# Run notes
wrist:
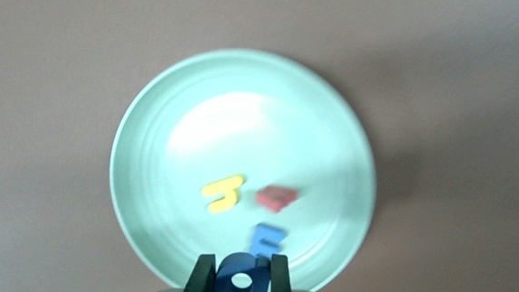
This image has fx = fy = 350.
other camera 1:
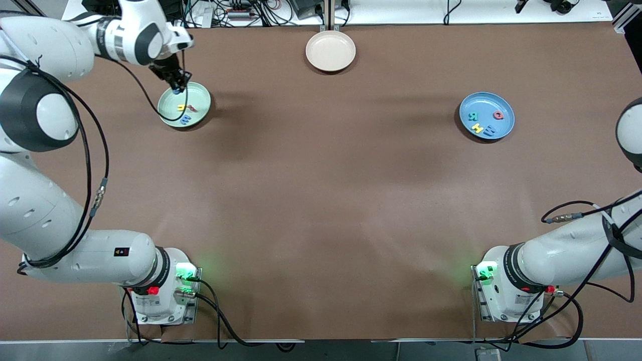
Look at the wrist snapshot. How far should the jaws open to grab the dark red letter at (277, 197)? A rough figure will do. About 2cm.
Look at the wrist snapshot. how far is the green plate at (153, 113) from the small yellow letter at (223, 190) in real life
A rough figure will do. About 8cm.
